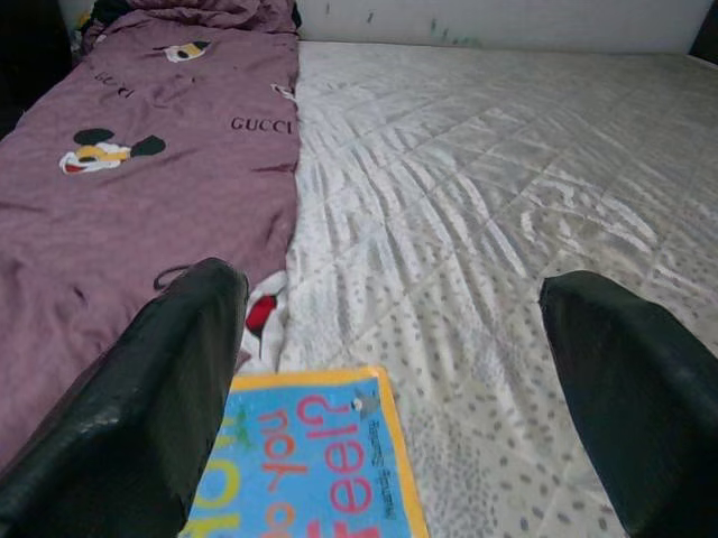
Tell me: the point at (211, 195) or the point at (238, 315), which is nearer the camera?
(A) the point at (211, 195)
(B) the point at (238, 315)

B

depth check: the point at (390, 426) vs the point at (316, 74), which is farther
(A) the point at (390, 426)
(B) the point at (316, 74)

B

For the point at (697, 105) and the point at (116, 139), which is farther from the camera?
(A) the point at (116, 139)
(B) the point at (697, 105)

B

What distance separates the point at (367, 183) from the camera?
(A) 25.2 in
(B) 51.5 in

A

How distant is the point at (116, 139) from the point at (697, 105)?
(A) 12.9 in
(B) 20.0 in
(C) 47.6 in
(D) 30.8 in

C

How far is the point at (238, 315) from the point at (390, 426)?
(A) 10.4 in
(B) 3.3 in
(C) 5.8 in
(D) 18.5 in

A

